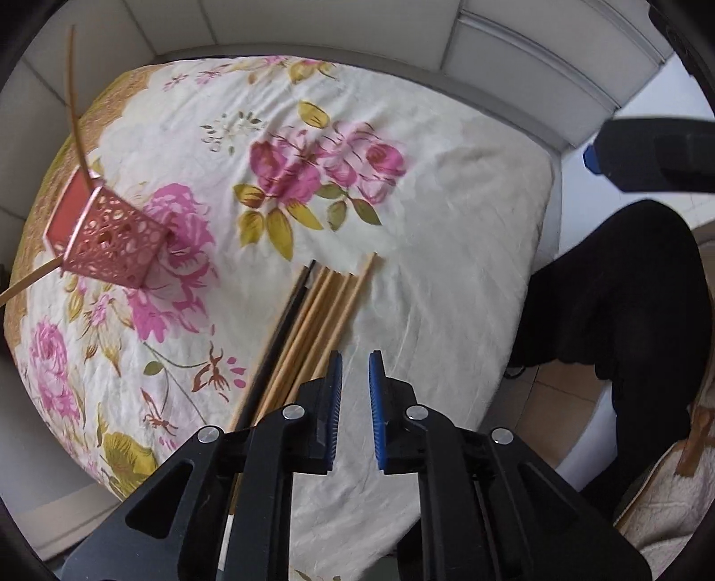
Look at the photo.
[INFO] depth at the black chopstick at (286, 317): 19.9cm
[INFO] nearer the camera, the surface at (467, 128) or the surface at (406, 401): the surface at (406, 401)
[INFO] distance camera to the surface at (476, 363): 19.7cm
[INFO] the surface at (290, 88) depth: 23.7cm
